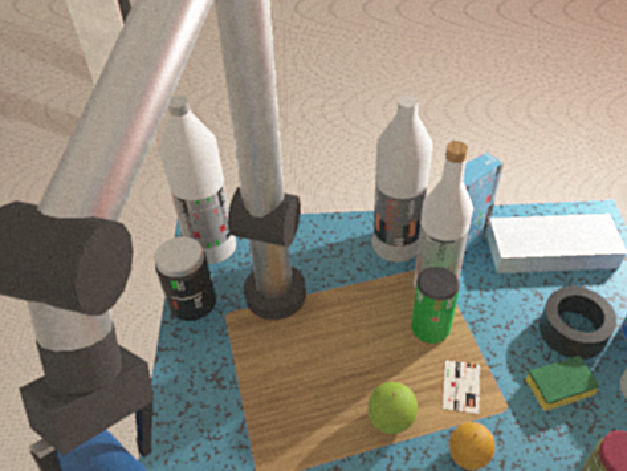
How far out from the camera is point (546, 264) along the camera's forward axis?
3.567 feet

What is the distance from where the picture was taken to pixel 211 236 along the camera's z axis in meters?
1.10

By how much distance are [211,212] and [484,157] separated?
0.47 meters

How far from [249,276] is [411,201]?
0.30 meters

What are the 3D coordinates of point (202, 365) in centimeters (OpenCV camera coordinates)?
(-17.2, 20.4, 100.0)

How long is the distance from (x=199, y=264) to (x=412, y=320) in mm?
346

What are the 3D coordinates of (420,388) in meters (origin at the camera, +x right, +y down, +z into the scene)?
(0.165, 0.234, 0.951)

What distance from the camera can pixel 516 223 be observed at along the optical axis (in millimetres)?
1128

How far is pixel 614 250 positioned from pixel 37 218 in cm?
93.4

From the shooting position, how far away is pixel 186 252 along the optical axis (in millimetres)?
993

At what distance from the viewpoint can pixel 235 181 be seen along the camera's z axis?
239.0 cm

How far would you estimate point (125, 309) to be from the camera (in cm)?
199.2

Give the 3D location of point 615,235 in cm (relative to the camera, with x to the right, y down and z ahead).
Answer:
(54.6, 0.0, 109.7)

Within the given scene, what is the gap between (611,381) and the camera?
3.087 feet

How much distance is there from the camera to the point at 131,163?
54.5cm

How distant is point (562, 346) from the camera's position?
3.167 ft
